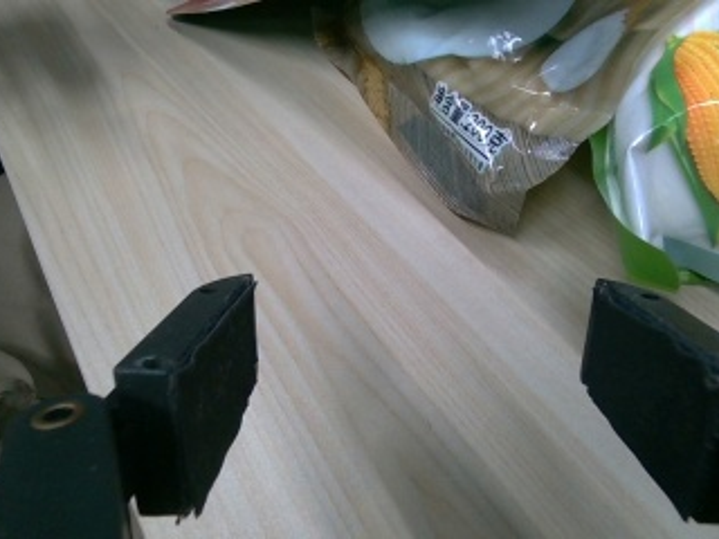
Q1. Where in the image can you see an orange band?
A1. can't see any orange band

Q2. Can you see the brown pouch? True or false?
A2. true

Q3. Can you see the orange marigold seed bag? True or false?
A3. false

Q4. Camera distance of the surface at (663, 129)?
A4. 0.114 meters

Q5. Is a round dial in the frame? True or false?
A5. false

